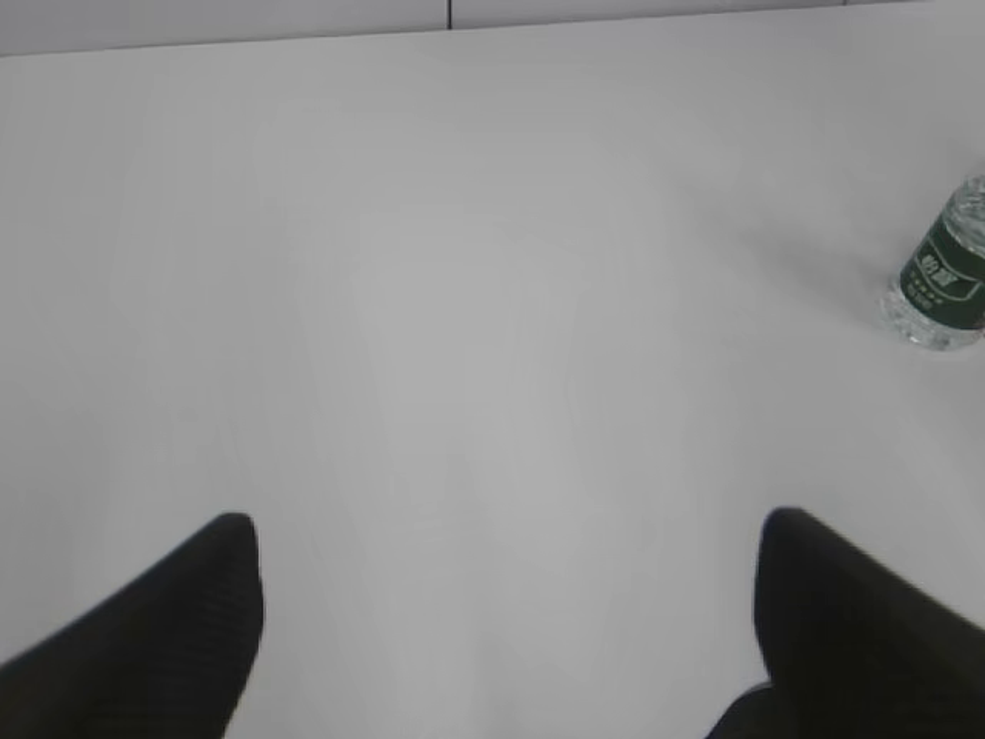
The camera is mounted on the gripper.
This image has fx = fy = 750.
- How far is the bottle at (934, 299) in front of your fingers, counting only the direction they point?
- Roughly 28.6 centimetres
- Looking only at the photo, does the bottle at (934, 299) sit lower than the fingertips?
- No
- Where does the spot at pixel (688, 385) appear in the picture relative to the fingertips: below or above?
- Above
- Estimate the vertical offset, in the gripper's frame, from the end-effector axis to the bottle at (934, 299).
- 4.4 centimetres down
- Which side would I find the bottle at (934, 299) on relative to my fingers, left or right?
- Right
